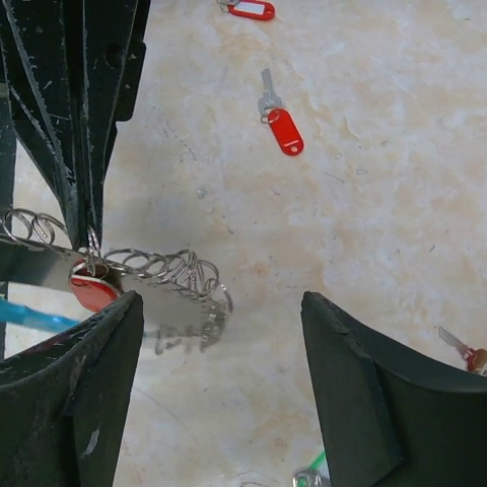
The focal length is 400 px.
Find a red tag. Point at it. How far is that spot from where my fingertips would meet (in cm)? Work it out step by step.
Where the fingertips would meet: at (225, 300), depth ≈ 14.9 cm
Red tag: at (286, 132), depth ≈ 36.4 cm
Forward = object depth - fingertip depth = 36.4 - 14.9 = 21.5 cm
Right of the fingertips ≈ 5.1 cm
Down from the fingertips ≈ -12.5 cm
Distance = √(forward² + right² + down²) = √(21.5² + 5.1² + (-12.5)²) = 25.4 cm
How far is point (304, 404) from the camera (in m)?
0.306
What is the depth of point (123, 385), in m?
0.120
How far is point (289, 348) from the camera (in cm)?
31.7
